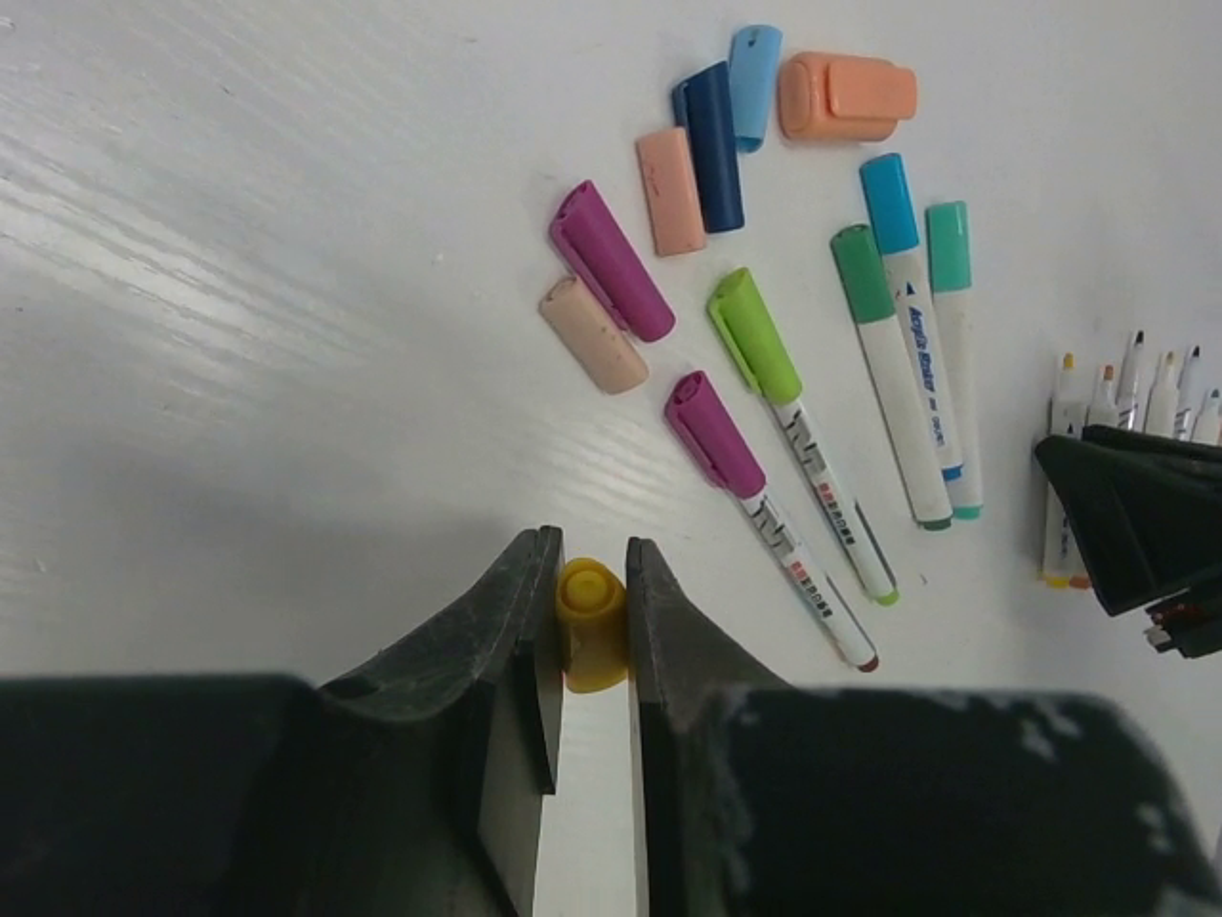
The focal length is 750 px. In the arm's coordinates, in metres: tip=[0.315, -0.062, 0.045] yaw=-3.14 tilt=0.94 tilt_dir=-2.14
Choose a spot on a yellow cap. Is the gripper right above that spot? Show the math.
Yellow cap: pixel (592, 597)
Where the gripper would land: (506, 513)
Gap right in the picture: about -0.012 m (measured parallel to the ground, though from here the point appears right of the landing spot)
Gap up in the picture: about -0.004 m
Picture right, in the arm's axes = (cos(yaw), sin(yaw)) = (cos(-3.14), sin(-3.14)) = (-1.000, -0.002)
Picture up, in the arm's axes = (-sin(yaw), cos(yaw)) = (0.002, -1.000)
Move = gap right * picture right + gap up * picture up = -0.012 * (-1.000, -0.002) + (-0.004) * (0.002, -1.000) = (0.012, 0.004) m
Goal = tip + move = (0.315, -0.062) + (0.012, 0.004) = (0.327, -0.058) m
Distance to move = sqrt(0.012^2 + 0.004^2) = 0.013 m
Lined up (within 0.02 m)? 0.013 < 0.02, so yes
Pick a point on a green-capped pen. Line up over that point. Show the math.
Green-capped pen: pixel (739, 316)
Where the gripper would land: (506, 513)
Gap right in the picture: about 0.068 m
Gap up in the picture: about 0.049 m
Picture right, in the arm's axes = (cos(yaw), sin(yaw)) = (cos(-3.14), sin(-3.14)) = (-1.000, -0.002)
Picture up, in the arm's axes = (-sin(yaw), cos(yaw)) = (0.002, -1.000)
Move = gap right * picture right + gap up * picture up = 0.068 * (-1.000, -0.002) + 0.049 * (0.002, -1.000) = (-0.068, -0.049) m
Goal = tip + move = (0.315, -0.062) + (-0.068, -0.049) = (0.247, -0.111) m
Distance to move = sqrt((-0.068)^2 + (-0.049)^2) = 0.084 m
Lined up already (within 0.02 m)? 0.084 >= 0.02, so no
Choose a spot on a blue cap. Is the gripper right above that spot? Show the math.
Blue cap: pixel (884, 182)
Where the gripper would land: (506, 513)
Gap right in the picture: about 0.130 m
Gap up in the picture: about 0.094 m
Picture right, in the arm's axes = (cos(yaw), sin(yaw)) = (cos(-3.14), sin(-3.14)) = (-1.000, -0.002)
Picture up, in the arm's axes = (-sin(yaw), cos(yaw)) = (0.002, -1.000)
Move = gap right * picture right + gap up * picture up = 0.130 * (-1.000, -0.002) + 0.094 * (0.002, -1.000) = (-0.130, -0.094) m
Goal = tip + move = (0.315, -0.062) + (-0.130, -0.094) = (0.185, -0.156) m
Distance to move = sqrt((-0.130)^2 + (-0.094)^2) = 0.160 m
Lined up (within 0.02 m)? 0.160 >= 0.02, so no
